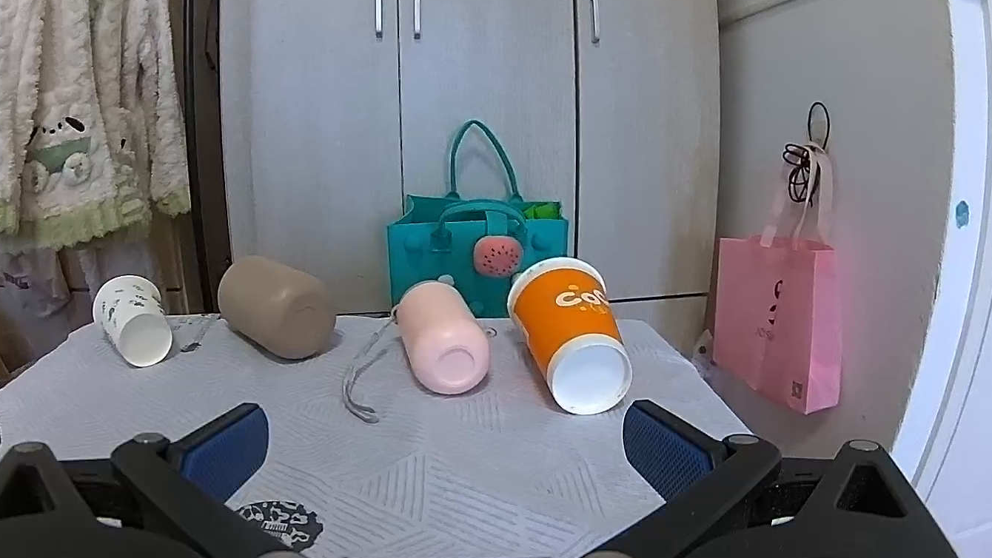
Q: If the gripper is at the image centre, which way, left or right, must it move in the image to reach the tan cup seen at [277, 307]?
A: left
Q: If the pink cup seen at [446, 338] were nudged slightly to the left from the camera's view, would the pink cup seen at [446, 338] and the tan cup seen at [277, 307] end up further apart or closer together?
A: closer together
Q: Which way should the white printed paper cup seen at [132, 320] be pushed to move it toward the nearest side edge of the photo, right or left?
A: left
